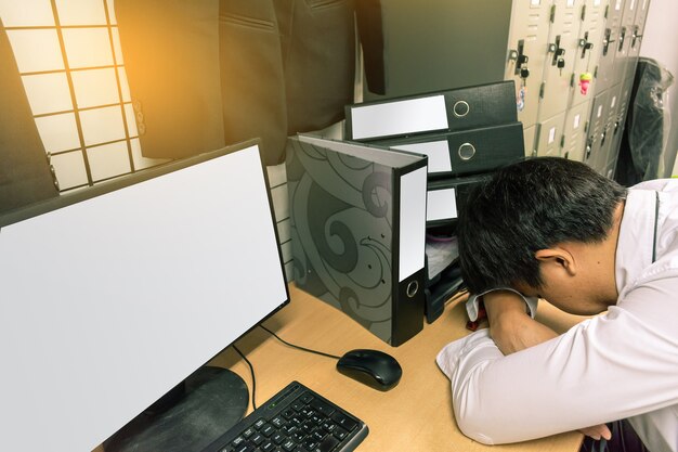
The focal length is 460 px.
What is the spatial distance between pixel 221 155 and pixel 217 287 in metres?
0.21

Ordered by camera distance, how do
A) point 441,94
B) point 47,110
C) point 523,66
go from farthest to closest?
point 523,66 > point 441,94 > point 47,110

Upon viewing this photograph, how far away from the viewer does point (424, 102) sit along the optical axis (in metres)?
1.04

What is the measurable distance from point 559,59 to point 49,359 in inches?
68.9

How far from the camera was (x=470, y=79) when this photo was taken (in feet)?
4.13

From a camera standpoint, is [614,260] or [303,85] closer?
[614,260]

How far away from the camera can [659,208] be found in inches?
30.9

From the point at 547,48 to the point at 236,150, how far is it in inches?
50.6

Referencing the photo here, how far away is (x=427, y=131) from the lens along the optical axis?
105cm

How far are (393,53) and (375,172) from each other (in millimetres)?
619

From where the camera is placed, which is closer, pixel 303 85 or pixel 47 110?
pixel 47 110

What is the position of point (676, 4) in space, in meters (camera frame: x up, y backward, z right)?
(1.40, -2.90, 2.14)

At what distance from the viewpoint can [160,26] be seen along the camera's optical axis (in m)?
0.77

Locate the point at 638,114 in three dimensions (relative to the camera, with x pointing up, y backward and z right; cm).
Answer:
(68, -281, 184)

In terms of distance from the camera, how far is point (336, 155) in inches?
35.9

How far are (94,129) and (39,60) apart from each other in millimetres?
134

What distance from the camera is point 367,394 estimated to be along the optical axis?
0.81m

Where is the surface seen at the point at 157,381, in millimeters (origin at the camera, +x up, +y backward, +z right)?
(-221, -653, -259)

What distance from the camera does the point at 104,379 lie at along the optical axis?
58cm

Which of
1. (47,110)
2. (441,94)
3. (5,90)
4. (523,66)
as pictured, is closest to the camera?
(5,90)

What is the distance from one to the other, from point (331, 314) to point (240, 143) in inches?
19.1

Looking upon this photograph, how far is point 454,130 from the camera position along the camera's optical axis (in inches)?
41.6
